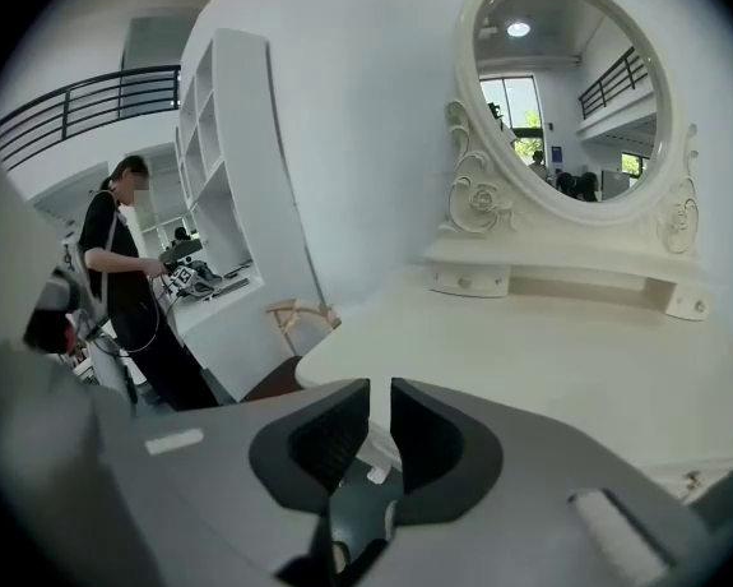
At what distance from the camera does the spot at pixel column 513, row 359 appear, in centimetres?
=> Around 24.9 centimetres
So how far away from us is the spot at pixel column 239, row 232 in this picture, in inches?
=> Around 49.1 inches
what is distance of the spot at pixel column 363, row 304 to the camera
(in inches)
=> Around 18.4 inches
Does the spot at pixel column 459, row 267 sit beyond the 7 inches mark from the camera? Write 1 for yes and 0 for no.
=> 1
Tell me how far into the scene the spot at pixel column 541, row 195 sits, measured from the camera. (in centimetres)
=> Around 31.1 centimetres
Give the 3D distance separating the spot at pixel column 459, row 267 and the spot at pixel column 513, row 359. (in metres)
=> Around 0.220 metres
